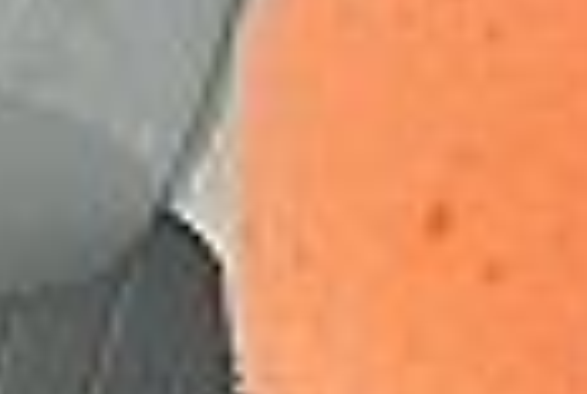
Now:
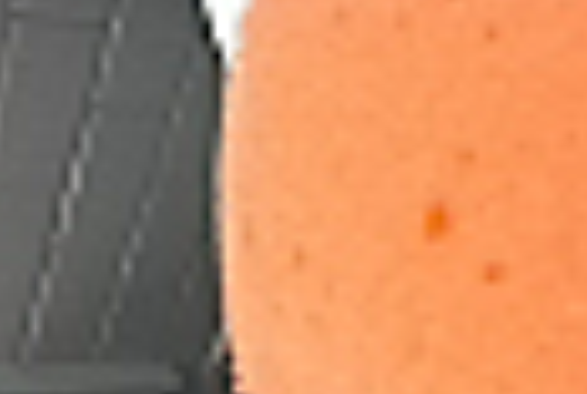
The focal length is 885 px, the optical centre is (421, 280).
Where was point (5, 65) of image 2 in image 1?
[7, 353]
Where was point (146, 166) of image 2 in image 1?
out of view
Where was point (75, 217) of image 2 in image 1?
out of view
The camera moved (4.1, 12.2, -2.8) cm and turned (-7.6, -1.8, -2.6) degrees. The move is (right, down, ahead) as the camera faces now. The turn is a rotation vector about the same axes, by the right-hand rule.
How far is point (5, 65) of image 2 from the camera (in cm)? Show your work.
In image 1: (7, 353)
Lens distortion: small
Corrected for the turn = (7, 353) rotated by (7.6, 1.8, 2.6) degrees = (41, 217)
Shift in y = 217 − 65 = 152 px
Pixels from centre = 217 − 280 = -63 px
Depth = (focal length × move down − pixels from centre × move ahead) ÷ shift = (885 × 12.2 − (-63) × (-2.8)) ÷ 152 = (10797 − 176.4) ÷ 152 = 10620.6 ÷ 152 = 69.9 cm
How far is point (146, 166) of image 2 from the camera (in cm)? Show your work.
In image 1: out of view, so can't triangulate
Depth ≈ 84.5 cm
